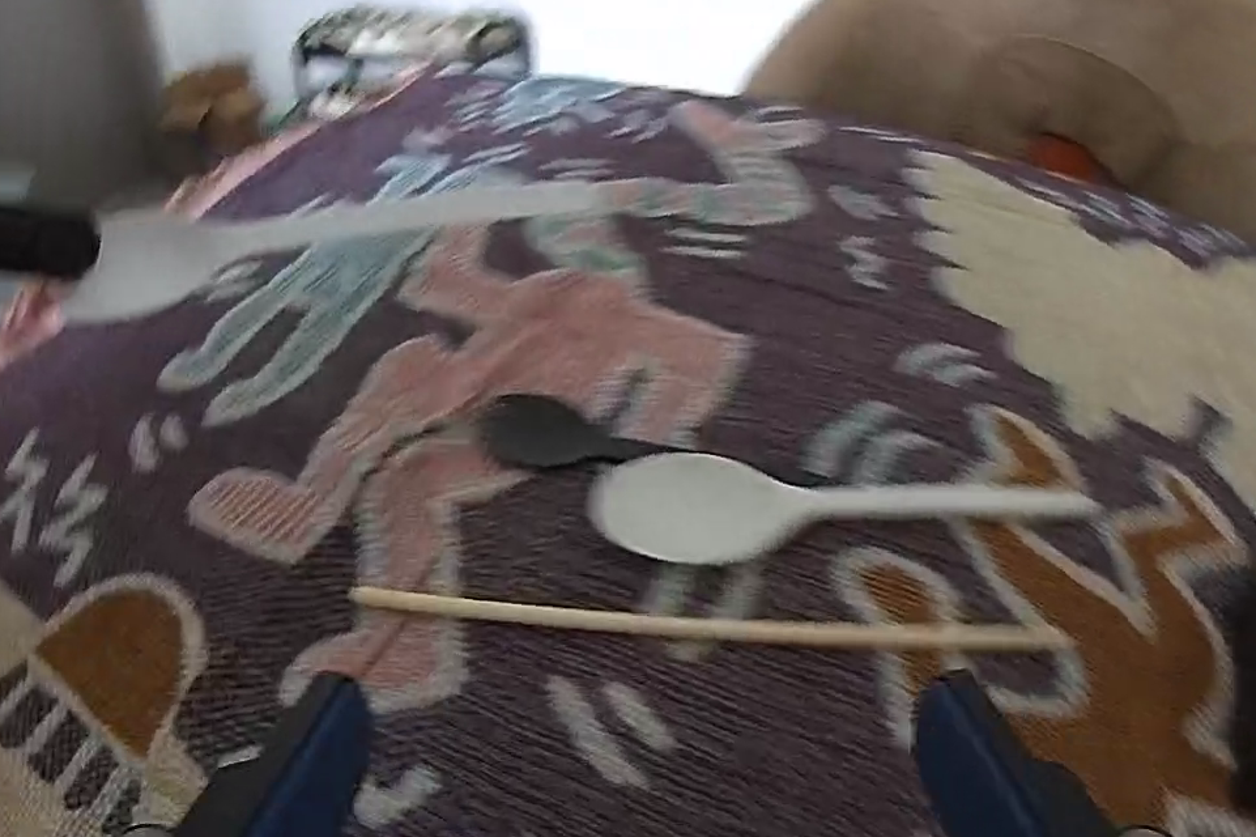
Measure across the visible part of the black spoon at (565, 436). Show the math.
Actual size: about 6.3 cm
Edges: (476, 424), (670, 451)
Apparent size = sqrt((670 - 476)^2 + (451 - 424)^2) = 196 px
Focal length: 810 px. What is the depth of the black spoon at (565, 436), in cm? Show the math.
Depth = focal length * actual size / apparent size = 810 * 6.3 / 196 = 26.0 cm
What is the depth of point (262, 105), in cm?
225.6
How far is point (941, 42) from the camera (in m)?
0.583
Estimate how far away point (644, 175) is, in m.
0.410
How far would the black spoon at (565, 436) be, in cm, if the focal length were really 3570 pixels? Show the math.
Depth = focal length * actual size / apparent size = 3570 * 6.3 / 196 = 114.8 cm
